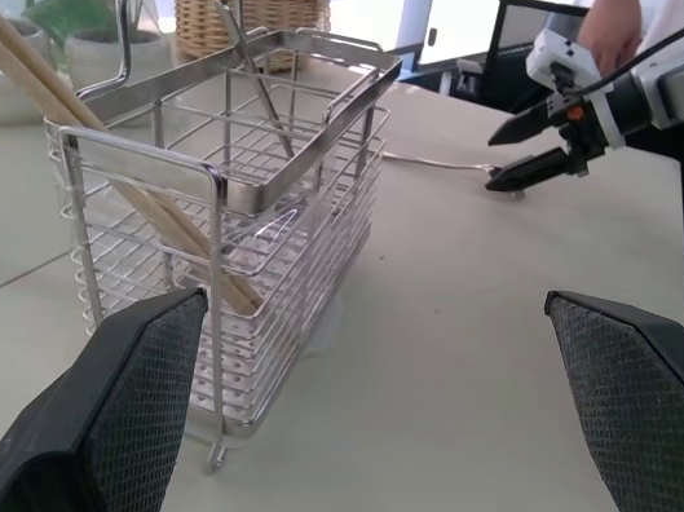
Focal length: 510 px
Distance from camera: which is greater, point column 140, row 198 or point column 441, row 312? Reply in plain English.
Out of point column 140, row 198 and point column 441, row 312, the one further from the camera is point column 441, row 312.
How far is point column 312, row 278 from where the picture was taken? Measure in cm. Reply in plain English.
Seen from the camera, point column 312, row 278 lies at a depth of 25.4 centimeters.
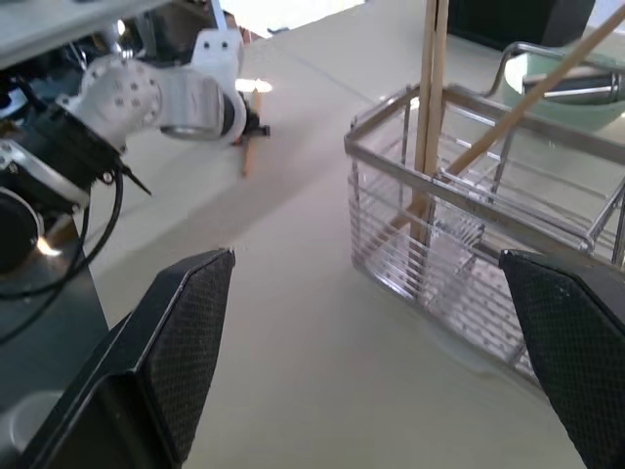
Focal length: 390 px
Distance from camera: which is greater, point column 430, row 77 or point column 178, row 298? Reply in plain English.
Out of point column 430, row 77 and point column 178, row 298, the one further from the camera is point column 430, row 77.
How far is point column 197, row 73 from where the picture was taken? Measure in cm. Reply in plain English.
Seen from the camera, point column 197, row 73 lies at a depth of 33.0 centimeters.
